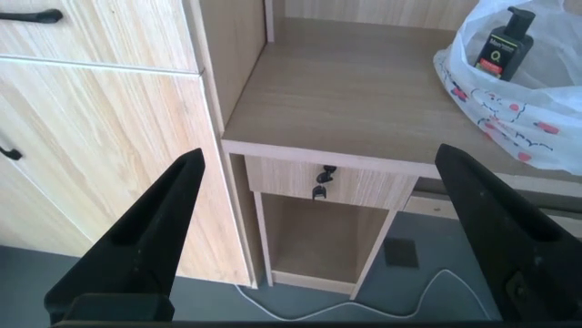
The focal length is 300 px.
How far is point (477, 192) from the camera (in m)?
0.101
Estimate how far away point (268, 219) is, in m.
0.757
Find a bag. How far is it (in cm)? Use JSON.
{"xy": [524, 109], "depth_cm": 41.9}
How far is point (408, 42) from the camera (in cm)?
68.4
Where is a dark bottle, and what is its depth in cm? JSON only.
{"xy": [507, 46], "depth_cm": 50.7}
